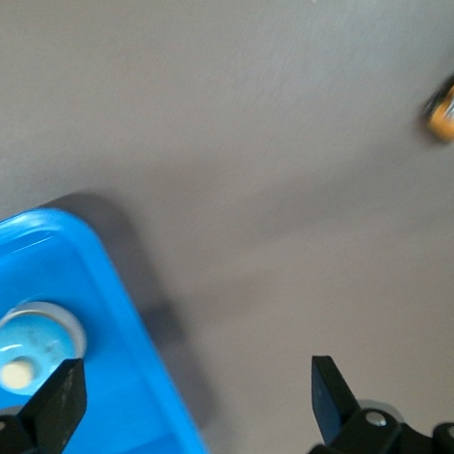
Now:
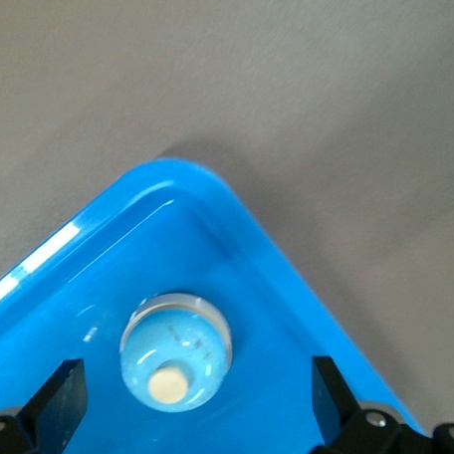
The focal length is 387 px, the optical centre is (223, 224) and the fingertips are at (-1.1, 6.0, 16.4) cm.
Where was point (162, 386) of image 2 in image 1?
[12, 375]
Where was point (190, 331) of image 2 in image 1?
[47, 337]
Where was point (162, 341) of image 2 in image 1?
[20, 341]
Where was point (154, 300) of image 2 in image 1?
[29, 304]
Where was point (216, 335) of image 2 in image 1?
[68, 344]
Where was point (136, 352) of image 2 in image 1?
[0, 343]
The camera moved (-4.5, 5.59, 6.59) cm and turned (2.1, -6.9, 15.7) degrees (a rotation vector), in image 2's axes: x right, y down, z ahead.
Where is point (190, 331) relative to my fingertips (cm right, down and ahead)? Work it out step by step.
Same point in image 1: (47, 337)
Lens distortion: small
Corrected for the turn = (47, 337) rotated by (-2.1, 6.9, -15.7) degrees = (135, 384)
Disparity in x = 135 - 190 = -55 px
Pixels from centre = 135 - 223 = -88 px
Depth = (focal length * move right - pixels from centre * move ahead) / disparity = (387 * (-4.5) - (-88) * 6.59) / (-55) = (-1741.5 - (-579.92)) / (-55) = -1161.58 / (-55) = 21.1 cm
Right of the camera = (x - centre x) * depth / focal length = (190 - 223) * 21.1 / 387 = -1.8 cm
Down from the camera = (y - centre y) * depth / focal length = (331 - 224) * 21.1 / 387 = 5.8 cm
Offset = (right, down, depth) - fingertips = (-1.8, 5.8, 21.1) - (-1.1, 6.0, 16.4) = (-0.7, -0.2, 4.7) cm
If I closed now, would that point be between the fingertips? no
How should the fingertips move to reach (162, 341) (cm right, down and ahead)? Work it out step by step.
Same point in image 1: (20, 341)
Lens distortion: small
Corrected for the turn = (20, 341) rotated by (-2.1, 6.9, -15.7) degrees = (112, 393)
Disparity in y = 393 - 341 = 52 px
Pixels from centre = 393 - 224 = 169 px
Depth = (focal length * move down - pixels from centre * move ahead) / disparity = (387 * 5.59 - 169 * 6.59) / 52 = (2163.33 - 1113.71) / 52 = 1049.62 / 52 = 20.2 cm
Right of the camera = (x - centre x) * depth / focal length = (162 - 223) * 20.2 / 387 = -3.2 cm
Down from the camera = (y - centre y) * depth / focal length = (341 - 224) * 20.2 / 387 = 6.1 cm
Offset = (right, down, depth) - fingertips = (-3.2, 6.1, 20.2) - (-1.1, 6.0, 16.4) = (-2.1, 0.1, 3.8) cm
If I closed now, would that point be between the fingertips? no
